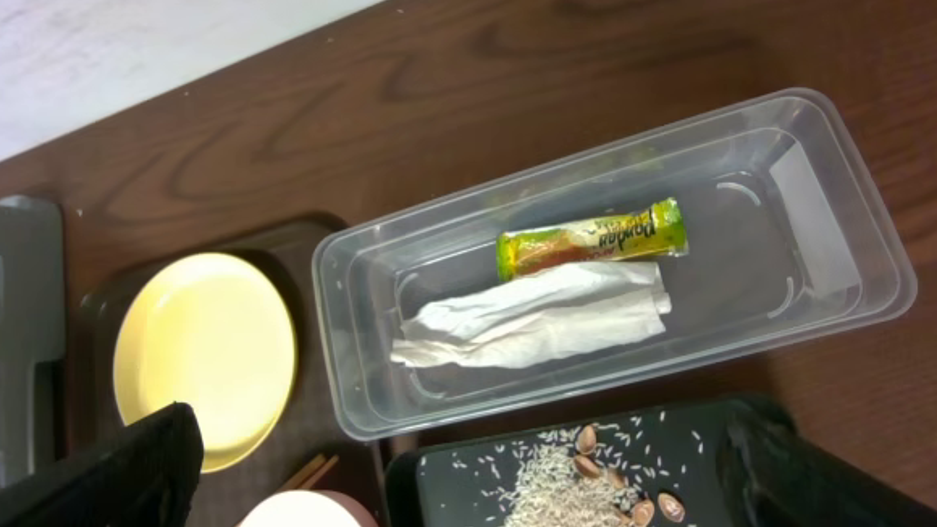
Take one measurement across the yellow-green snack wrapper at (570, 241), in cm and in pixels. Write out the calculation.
True span ~ 12.9 cm
Edge pixels: (497, 252), (683, 225)
Span in the image = sqrt((683 - 497)**2 + (252 - 225)**2) = 188 px
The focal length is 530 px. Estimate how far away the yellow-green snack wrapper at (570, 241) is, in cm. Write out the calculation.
Distance from the camera = focal length * true span / span in the image = 530 * 12.9 / 188 = 36.4 cm
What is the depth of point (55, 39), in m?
0.44
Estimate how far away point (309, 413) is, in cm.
43.6
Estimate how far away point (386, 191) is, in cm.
45.1
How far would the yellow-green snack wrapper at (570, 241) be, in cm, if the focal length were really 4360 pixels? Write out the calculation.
Distance from the camera = focal length * true span / span in the image = 4360 * 12.9 / 188 = 299.2 cm
